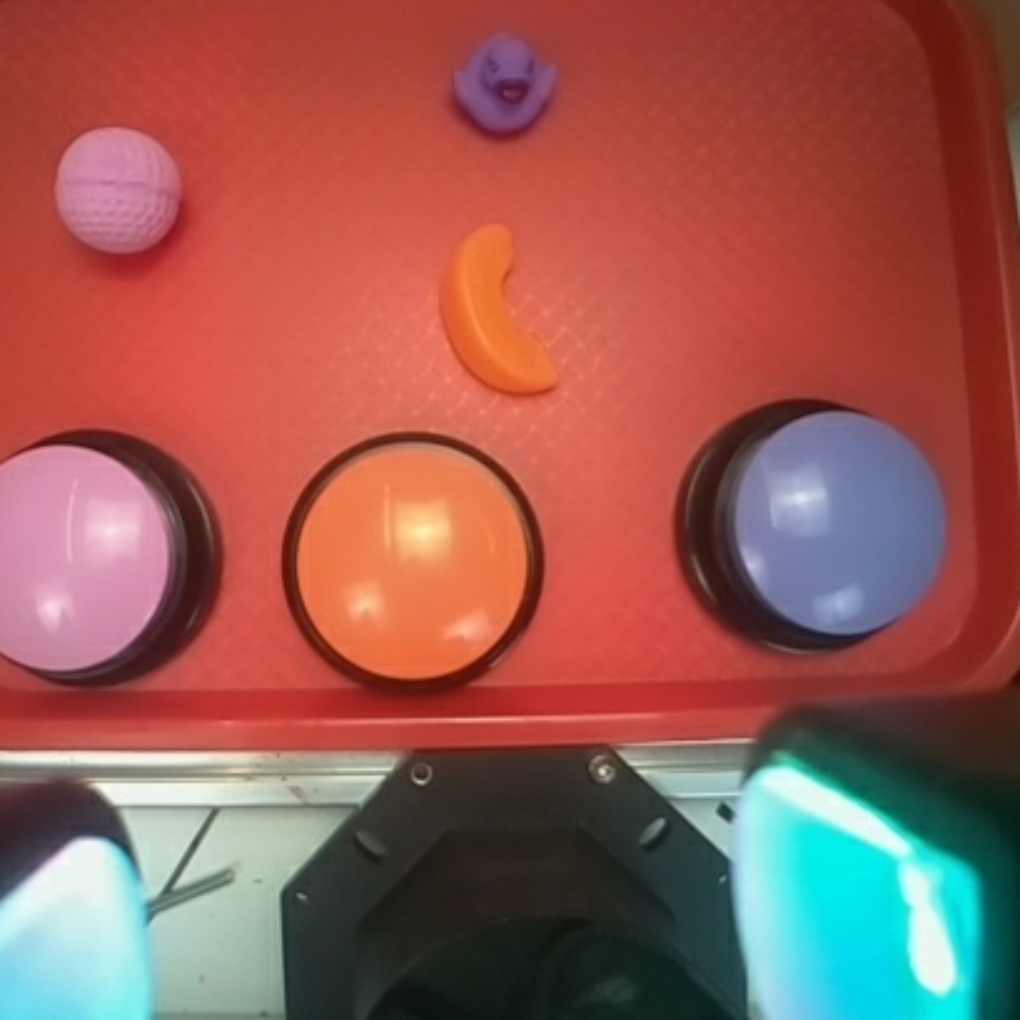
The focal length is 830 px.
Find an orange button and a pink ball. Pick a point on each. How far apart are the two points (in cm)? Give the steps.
Orange button: pixel (410, 559), depth: about 24.8 cm
Pink ball: pixel (118, 190), depth: about 25.9 cm
Difference in the image plane: about 15.1 cm
Depth difference = 25.9 - 24.8 = 1.1 cm
Straight-line distance = sqrt(difference in the image plane^2 + depth difference^2) = sqrt(15.1^2 + 1.1^2) = 15.1 cm
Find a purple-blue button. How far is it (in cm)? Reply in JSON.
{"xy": [826, 524], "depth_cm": 25.5}
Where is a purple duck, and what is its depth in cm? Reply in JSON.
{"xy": [507, 83], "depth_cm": 27.5}
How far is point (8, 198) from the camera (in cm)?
28.9
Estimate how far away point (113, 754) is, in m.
0.280
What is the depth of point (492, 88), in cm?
27.7
